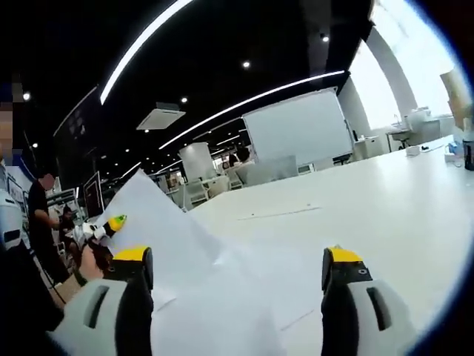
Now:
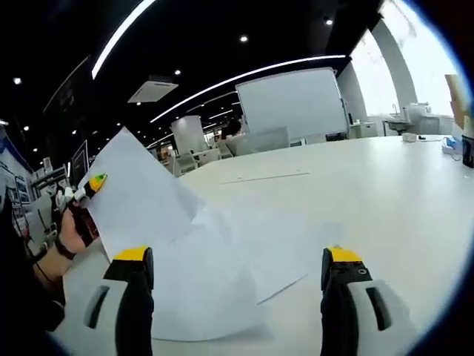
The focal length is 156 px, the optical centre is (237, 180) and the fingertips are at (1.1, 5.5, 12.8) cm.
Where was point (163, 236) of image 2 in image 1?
[185, 278]
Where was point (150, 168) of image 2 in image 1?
[168, 209]
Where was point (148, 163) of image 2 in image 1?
[165, 204]
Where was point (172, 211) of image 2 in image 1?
[195, 255]
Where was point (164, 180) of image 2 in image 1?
[182, 221]
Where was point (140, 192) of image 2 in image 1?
[162, 235]
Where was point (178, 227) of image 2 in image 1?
[200, 269]
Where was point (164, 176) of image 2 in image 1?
[181, 217]
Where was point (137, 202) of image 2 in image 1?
[159, 244]
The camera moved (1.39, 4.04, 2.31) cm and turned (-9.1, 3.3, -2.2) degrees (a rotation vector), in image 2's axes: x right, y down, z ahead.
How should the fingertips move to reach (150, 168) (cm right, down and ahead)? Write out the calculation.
Same point in image 1: (168, 209)
Lens distortion: too large to triangulate
Depth ~ 28.1 cm
Right of the camera ~ -17.6 cm
Down from the camera ~ -2.3 cm
From the fingertips = (right, down, depth) - fingertips = (-17.6, -2.3, 28.1) - (1.1, 5.5, 12.8) = (-18.7, -7.8, 15.3) cm
If I closed now, would that point be between the fingertips? no
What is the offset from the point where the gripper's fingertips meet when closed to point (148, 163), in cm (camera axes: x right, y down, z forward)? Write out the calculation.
Same point in image 1: (165, 204)
Lens distortion: too large to triangulate
Depth ~ 28.4 cm
Right of the camera ~ -18.4 cm
Down from the camera ~ -3.5 cm
From the fingertips = (right, down, depth) - fingertips = (-18.4, -3.5, 28.4) - (1.1, 5.5, 12.8) = (-19.5, -9.0, 15.6) cm
If I closed now, would that point be between the fingertips? no
